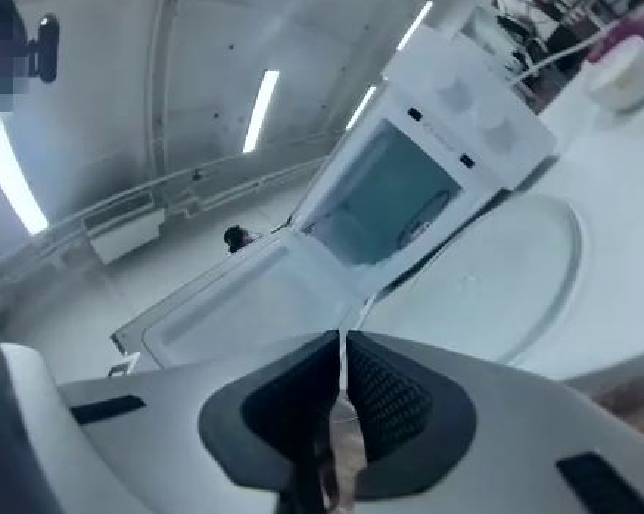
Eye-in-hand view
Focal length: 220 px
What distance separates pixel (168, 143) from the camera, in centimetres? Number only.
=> 250
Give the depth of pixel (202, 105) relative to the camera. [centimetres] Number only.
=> 242
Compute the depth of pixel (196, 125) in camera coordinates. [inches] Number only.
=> 104
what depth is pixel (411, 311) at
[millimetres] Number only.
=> 296
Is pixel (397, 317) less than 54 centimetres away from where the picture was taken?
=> yes
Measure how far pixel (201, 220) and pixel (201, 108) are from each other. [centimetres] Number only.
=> 166
